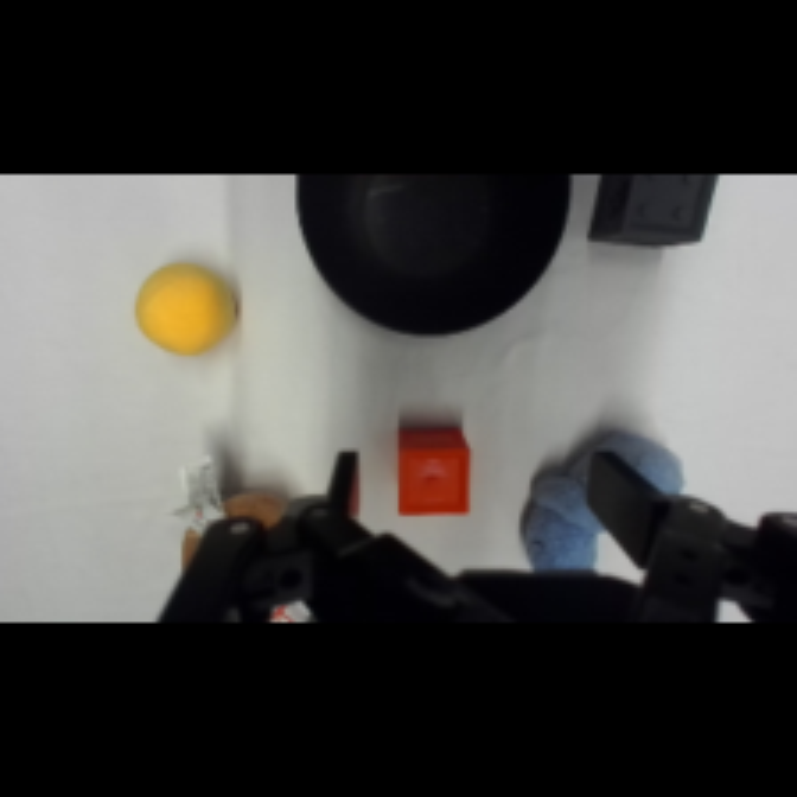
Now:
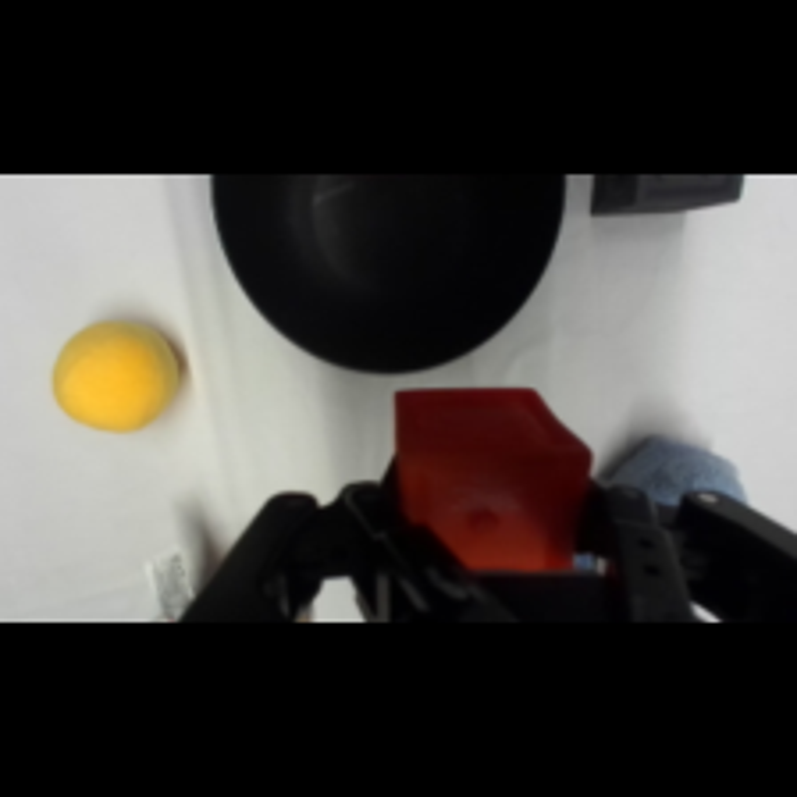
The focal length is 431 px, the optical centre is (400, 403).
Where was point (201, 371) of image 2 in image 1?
[250, 318]
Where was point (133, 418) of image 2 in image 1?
[196, 342]
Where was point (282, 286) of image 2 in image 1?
[334, 254]
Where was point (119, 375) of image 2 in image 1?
[192, 304]
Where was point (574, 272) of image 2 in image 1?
[569, 282]
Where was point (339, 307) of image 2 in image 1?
[375, 280]
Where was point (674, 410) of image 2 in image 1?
[636, 411]
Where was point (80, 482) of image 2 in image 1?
[129, 397]
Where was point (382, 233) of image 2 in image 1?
[419, 226]
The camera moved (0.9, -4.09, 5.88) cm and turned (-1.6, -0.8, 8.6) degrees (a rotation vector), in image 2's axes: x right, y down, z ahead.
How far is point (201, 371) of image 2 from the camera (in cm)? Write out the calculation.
Same point in image 1: (250, 318)
Lens distortion: small
Corrected for the turn = (250, 318) rotated by (1.6, 0.8, -8.6) degrees = (244, 329)
Disparity in x = 244 − 201 = 43 px
Pixels from centre = 244 − 400 = -156 px
Depth = (focal length × move right − pixels from centre × move ahead) ÷ disparity = (431 × 0.9 − (-156) × 5.88) ÷ 43 = (387.9 − (-917.28)) ÷ 43 = 1305.18 ÷ 43 = 30.4 cm
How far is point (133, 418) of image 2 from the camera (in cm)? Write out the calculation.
Same point in image 1: (196, 342)
Lens distortion: small
Corrected for the turn = (196, 342) rotated by (1.6, 0.8, -8.6) degrees = (195, 361)
Disparity in x = 195 − 133 = 62 px
Pixels from centre = 195 − 400 = -205 px
Depth = (focal length × move right − pixels from centre × move ahead) ÷ disparity = (431 × 0.9 − (-205) × 5.88) ÷ 62 = (387.9 − (-1205.4)) ÷ 62 = 1593.3 ÷ 62 = 25.7 cm
